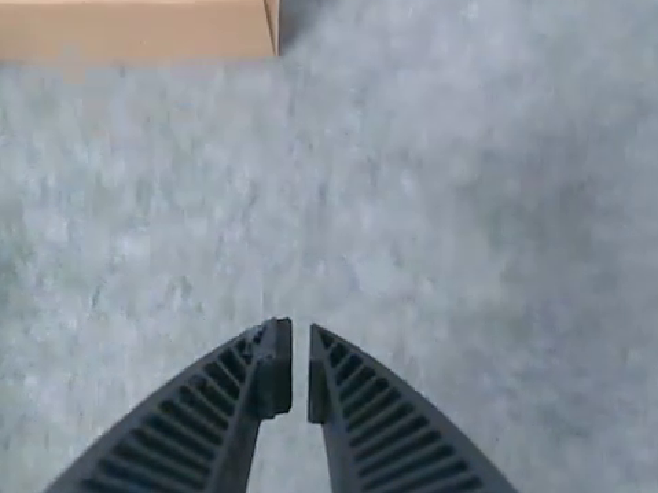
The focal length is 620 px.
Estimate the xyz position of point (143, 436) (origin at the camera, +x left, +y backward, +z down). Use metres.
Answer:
(0.028, -0.096, 0.029)

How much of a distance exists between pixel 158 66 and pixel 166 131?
36 millimetres

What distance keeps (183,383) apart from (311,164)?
0.228 m

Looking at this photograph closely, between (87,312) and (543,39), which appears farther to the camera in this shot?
(543,39)

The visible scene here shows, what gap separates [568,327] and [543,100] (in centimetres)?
12.2

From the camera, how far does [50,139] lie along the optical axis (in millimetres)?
326

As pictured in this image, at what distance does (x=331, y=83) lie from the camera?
1.093 ft

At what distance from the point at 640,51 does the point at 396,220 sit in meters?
0.167

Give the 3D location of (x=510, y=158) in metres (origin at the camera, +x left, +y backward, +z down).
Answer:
(-0.097, -0.328, -0.047)

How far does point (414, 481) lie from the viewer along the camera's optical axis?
0.090m

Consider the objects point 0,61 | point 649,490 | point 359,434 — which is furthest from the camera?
point 0,61

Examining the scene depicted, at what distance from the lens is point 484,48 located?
1.107ft

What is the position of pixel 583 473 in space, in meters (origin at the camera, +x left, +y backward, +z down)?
(-0.125, -0.305, 0.111)

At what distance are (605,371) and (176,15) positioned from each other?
0.885 feet

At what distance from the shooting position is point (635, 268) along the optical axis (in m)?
0.320

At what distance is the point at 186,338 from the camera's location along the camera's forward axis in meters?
0.312

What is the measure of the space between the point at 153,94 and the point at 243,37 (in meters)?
0.061

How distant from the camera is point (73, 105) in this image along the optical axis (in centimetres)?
32.9

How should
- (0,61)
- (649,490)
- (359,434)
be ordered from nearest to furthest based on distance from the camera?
1. (359,434)
2. (649,490)
3. (0,61)

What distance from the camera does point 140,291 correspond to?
315mm

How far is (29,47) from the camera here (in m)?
0.314

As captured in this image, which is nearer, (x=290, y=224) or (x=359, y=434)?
(x=359, y=434)

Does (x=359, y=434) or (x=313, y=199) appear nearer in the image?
(x=359, y=434)
